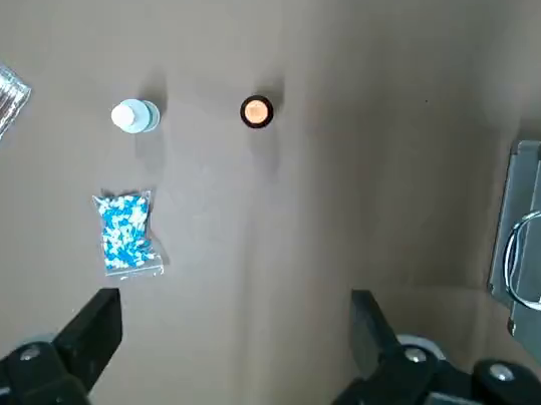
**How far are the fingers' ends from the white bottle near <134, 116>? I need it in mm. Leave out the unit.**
401

